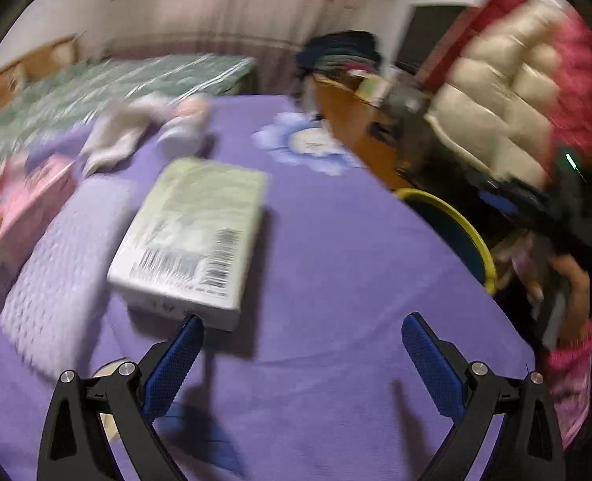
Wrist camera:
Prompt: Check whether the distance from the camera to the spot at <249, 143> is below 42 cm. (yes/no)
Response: Yes

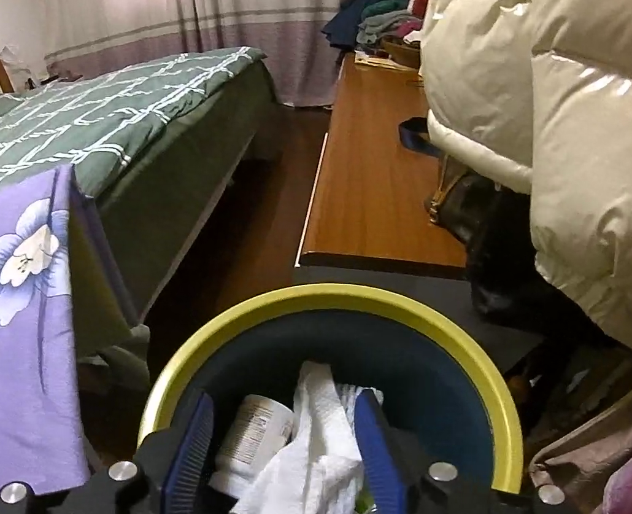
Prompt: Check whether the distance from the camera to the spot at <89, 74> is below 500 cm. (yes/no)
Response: Yes

